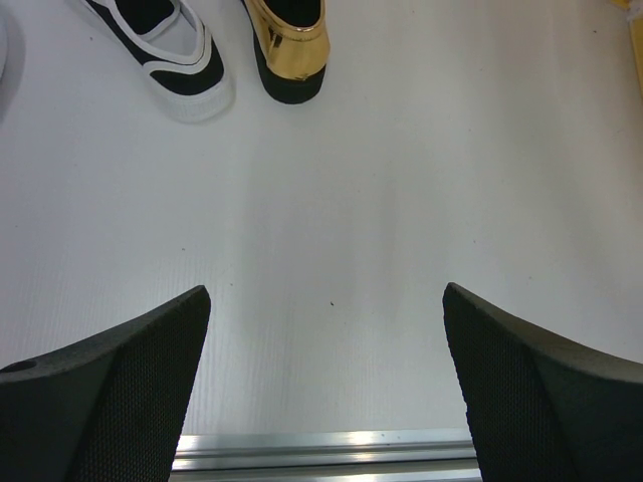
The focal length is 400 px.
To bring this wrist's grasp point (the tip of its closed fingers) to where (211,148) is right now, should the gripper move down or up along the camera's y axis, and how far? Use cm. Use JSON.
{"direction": "up", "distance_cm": 11.9}

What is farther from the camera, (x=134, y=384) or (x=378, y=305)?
(x=378, y=305)

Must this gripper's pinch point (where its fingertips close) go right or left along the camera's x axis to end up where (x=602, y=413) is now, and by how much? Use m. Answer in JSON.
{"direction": "right", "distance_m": 0.045}

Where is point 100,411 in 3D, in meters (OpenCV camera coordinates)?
(-0.046, 0.034, 0.079)

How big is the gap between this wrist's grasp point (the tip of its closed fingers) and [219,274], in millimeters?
272

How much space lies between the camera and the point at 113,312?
0.374 meters

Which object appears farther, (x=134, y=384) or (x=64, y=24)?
(x=64, y=24)

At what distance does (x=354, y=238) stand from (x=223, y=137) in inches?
7.01

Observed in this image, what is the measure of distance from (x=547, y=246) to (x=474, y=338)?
1.407 feet

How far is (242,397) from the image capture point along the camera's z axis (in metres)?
0.386

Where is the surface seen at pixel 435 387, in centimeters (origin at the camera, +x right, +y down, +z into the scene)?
(11.8, 15.7, 42.6)

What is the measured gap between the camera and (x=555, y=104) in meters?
0.513

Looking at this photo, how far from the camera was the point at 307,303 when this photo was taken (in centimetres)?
41.2

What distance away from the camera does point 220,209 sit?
0.408 meters

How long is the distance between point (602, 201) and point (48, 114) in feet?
2.135

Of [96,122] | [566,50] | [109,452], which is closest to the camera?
[109,452]

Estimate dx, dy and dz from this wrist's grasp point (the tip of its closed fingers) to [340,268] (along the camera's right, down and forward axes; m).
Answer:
(0.015, 0.009, 0.275)

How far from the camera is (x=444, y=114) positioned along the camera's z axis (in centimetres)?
47.8

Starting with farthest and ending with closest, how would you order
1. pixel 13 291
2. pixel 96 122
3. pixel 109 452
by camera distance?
pixel 96 122
pixel 13 291
pixel 109 452

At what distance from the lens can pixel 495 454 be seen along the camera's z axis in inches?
3.99

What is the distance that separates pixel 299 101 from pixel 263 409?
329mm

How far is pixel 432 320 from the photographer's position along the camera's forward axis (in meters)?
0.436

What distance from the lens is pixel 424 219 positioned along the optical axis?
1.482 ft

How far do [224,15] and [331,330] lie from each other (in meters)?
0.372

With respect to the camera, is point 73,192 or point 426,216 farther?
point 426,216

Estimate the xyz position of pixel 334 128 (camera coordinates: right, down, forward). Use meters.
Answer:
(0.008, -0.130, 0.447)

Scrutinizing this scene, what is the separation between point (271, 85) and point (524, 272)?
363mm
